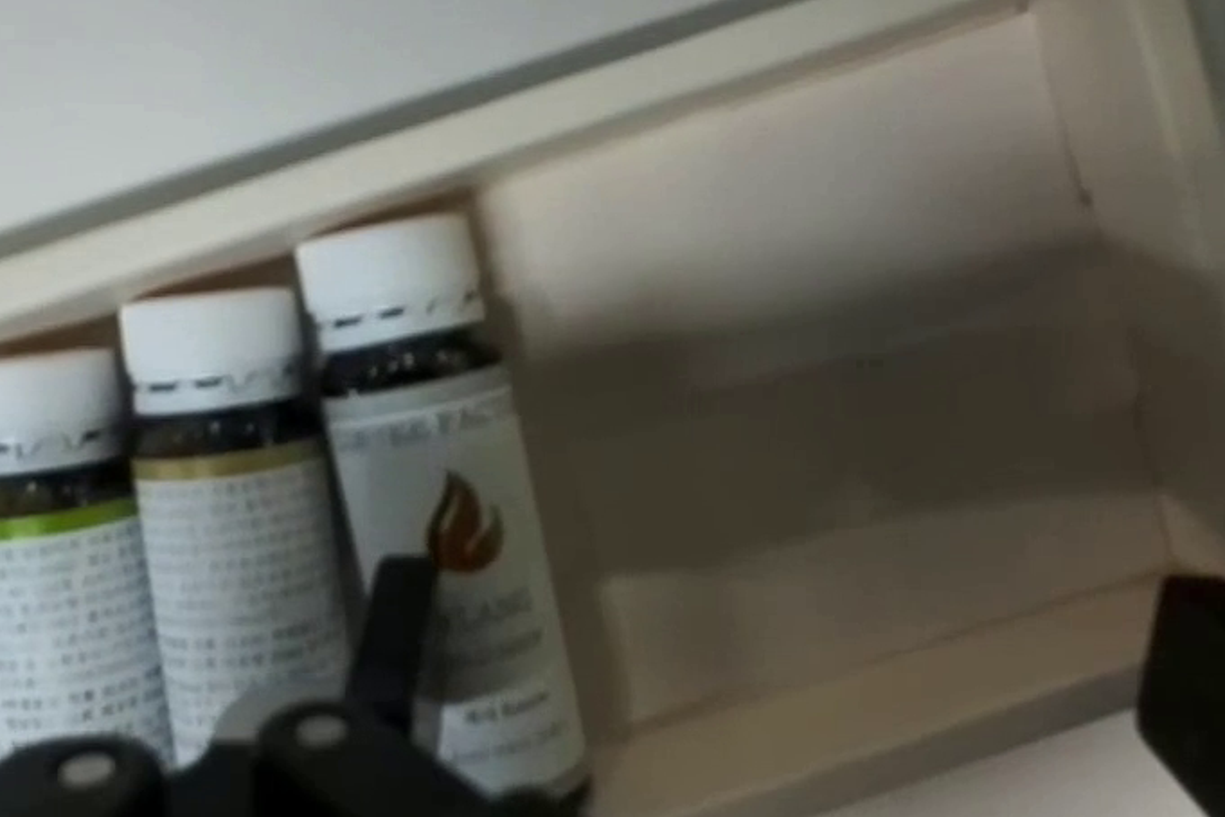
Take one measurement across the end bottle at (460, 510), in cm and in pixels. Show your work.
Actual span: about 2.4 cm
Edge pixels: (349, 534), (534, 495)
Span in the image = sqrt((534 - 349)^2 + (534 - 495)^2) = 189 px
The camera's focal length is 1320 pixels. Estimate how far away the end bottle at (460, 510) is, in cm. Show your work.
Depth = focal length * actual span / span in the image = 1320 * 2.4 / 189 = 16.8 cm
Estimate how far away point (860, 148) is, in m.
0.178
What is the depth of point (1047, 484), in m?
0.186
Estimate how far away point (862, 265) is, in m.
0.181
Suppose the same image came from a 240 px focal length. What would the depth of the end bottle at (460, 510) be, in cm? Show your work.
Depth = focal length * actual span / span in the image = 240 * 2.4 / 189 = 3.0 cm
